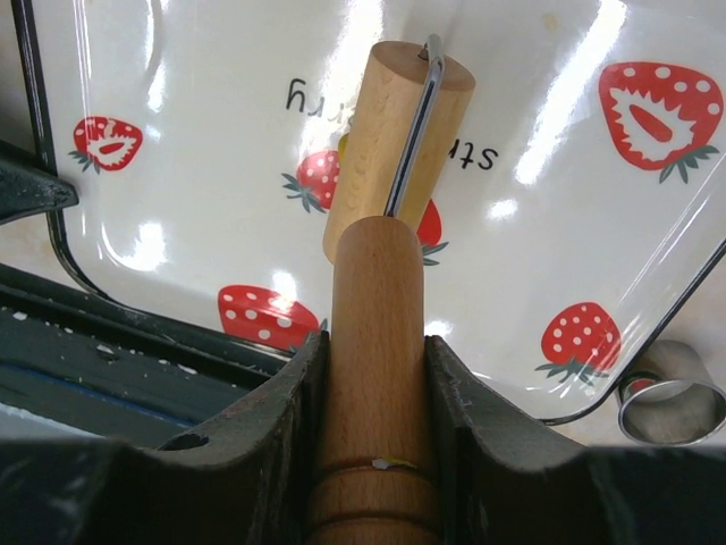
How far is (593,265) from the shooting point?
265mm

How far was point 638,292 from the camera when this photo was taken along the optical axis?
27.1 centimetres

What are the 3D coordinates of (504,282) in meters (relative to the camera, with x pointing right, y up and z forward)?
(0.082, -0.006, 0.281)

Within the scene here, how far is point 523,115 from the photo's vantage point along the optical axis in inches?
8.92

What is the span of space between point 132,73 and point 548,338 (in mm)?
274

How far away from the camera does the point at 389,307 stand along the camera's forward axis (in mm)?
133

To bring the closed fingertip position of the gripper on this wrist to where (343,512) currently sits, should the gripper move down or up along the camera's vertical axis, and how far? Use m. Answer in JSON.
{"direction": "down", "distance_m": 0.025}

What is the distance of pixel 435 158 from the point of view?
18.0cm

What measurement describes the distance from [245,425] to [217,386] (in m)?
0.315

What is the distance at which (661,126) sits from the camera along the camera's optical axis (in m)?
0.218

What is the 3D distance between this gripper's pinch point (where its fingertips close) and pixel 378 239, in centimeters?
3.2

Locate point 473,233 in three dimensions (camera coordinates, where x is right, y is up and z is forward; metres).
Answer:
(0.061, 0.021, 0.266)

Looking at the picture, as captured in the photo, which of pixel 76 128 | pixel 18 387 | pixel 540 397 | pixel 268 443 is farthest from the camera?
pixel 18 387

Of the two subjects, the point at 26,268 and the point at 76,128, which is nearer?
the point at 76,128

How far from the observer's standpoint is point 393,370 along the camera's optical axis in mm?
119

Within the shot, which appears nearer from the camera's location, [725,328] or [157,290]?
[725,328]

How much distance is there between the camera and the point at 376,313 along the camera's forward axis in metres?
0.131

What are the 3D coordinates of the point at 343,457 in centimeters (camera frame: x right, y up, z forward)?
(-0.4, -3.8, 10.2)

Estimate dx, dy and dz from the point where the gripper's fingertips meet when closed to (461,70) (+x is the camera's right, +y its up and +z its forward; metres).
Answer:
(0.032, 0.097, 0.032)

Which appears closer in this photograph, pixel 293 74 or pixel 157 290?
pixel 293 74

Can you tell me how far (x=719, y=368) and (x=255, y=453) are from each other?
0.331m

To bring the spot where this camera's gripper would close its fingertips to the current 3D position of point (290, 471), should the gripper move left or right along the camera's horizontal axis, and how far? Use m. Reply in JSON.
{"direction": "left", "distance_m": 0.018}

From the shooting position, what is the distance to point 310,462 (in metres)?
0.110

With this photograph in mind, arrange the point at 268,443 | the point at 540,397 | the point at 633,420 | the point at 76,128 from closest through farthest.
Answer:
the point at 268,443, the point at 76,128, the point at 633,420, the point at 540,397

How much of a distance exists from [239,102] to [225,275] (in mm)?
111

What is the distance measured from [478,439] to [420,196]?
0.127 m

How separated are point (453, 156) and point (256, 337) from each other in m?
0.181
